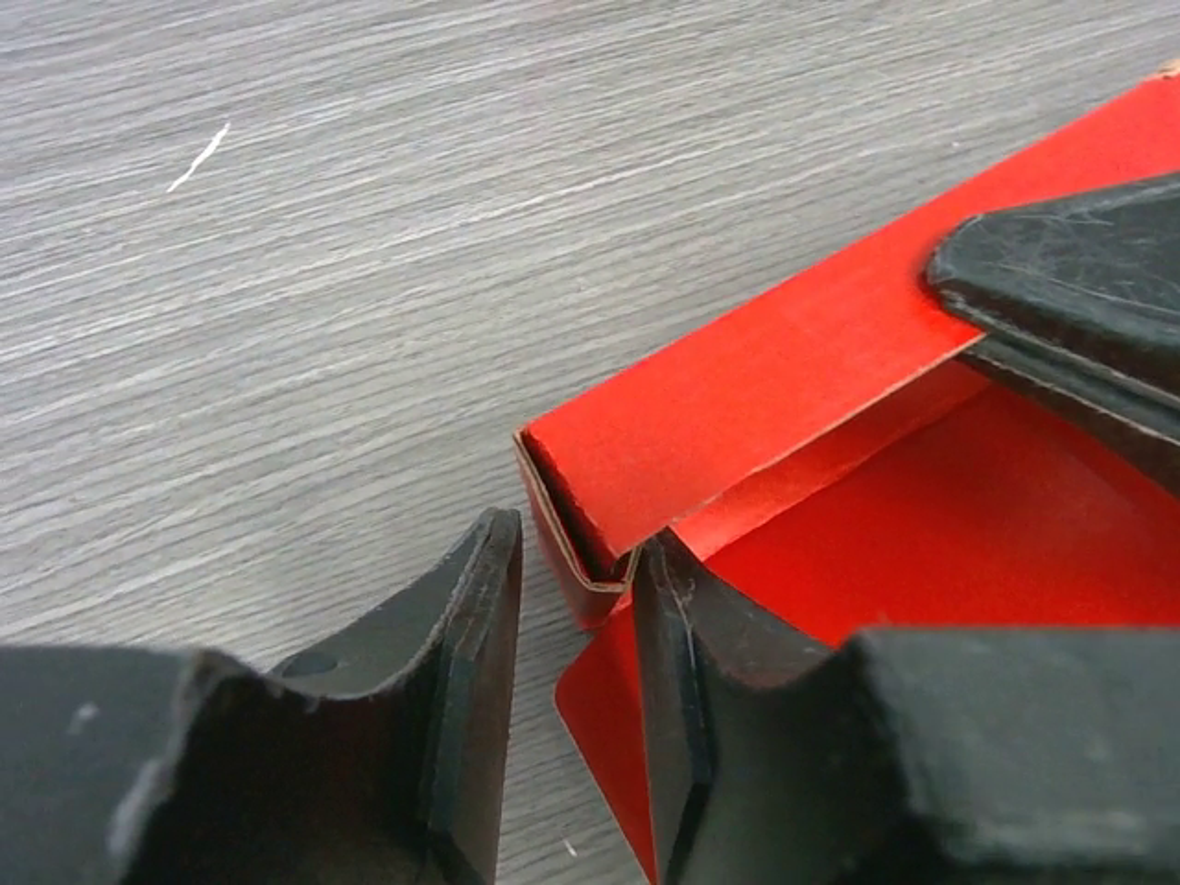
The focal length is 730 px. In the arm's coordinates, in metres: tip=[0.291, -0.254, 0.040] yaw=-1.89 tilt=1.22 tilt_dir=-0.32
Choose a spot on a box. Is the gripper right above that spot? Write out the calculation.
Box: pixel (858, 480)
Where the gripper would land: (575, 535)
Offset right in the image ≈ 0.070 m
Offset up in the image ≈ 0.019 m
Image right, in the arm's axes = (cos(yaw), sin(yaw)) = (cos(-1.89), sin(-1.89)) = (-0.314, -0.949)
Image up, in the arm's axes = (-sin(yaw), cos(yaw)) = (0.949, -0.314)
Move = offset right × image right + offset up × image up = 0.070 × (-0.314, -0.949) + 0.019 × (0.949, -0.314) = (-0.004, -0.072) m
New position = tip + move = (0.291, -0.254) + (-0.004, -0.072) = (0.287, -0.326) m
Length of the move = √((-0.004)² + (-0.072)²) = 0.072 m
Lined up (within 0.02 m)? 0.072 ≥ 0.02, so no
